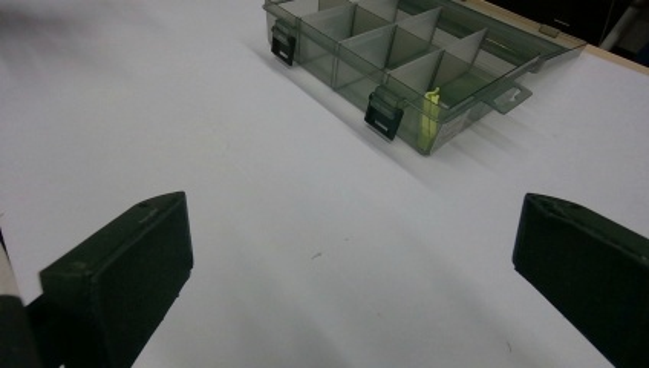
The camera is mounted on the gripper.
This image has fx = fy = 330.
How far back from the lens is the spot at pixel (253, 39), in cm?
32.1 cm.
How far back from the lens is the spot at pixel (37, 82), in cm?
25.1 cm.
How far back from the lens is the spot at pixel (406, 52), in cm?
27.4 cm.
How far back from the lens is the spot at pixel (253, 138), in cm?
22.8 cm.
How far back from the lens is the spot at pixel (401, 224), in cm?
19.0 cm.
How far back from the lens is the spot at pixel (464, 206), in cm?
20.3 cm.
